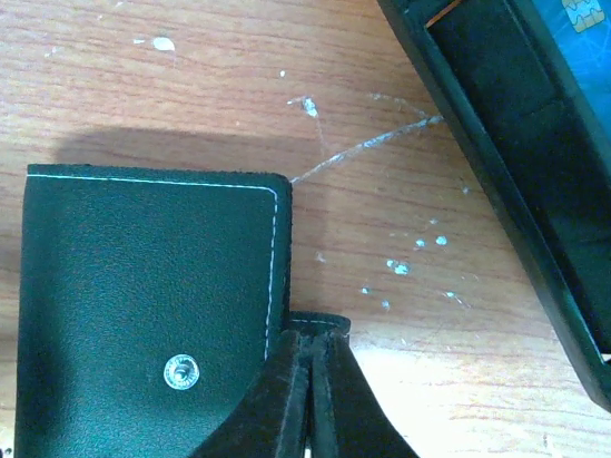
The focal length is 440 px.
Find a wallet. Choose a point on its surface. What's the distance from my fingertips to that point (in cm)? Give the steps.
Where the fingertips would meet: pixel (315, 349), depth: about 9.6 cm
Wallet: pixel (155, 272), depth: about 11.3 cm
Forward = object depth - fingertip depth = 11.3 - 9.6 = 1.7 cm
Right of the fingertips: about -4.1 cm
Down from the fingertips: about -1.4 cm
Distance = sqrt(forward^2 + right^2 + down^2) = sqrt(1.7^2 + (-4.1)^2 + (-1.4)^2) = 4.7 cm
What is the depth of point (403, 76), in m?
0.134
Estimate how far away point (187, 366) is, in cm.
11.2
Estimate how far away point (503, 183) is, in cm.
10.0
